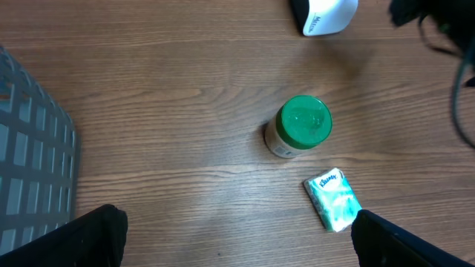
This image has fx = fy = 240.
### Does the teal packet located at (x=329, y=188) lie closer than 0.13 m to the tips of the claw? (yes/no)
no

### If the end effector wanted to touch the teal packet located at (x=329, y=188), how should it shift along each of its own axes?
0.124 m right, 0.139 m down and 0.191 m forward

